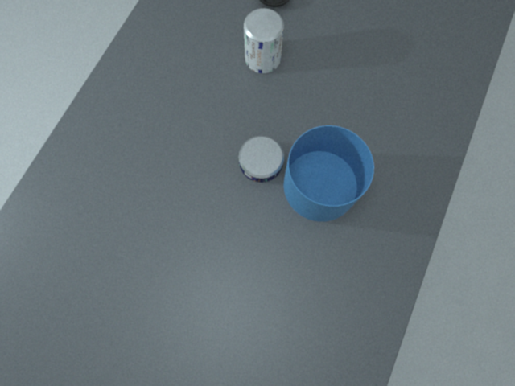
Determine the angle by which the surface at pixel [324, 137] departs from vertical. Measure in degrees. 0°.
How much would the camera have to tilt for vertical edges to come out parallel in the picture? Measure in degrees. 74°.
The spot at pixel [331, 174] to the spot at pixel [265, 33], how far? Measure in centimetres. 29 cm.
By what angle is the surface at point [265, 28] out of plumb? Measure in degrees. 90°.
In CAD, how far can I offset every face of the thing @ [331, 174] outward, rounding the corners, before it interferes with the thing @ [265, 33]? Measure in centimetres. 19 cm.
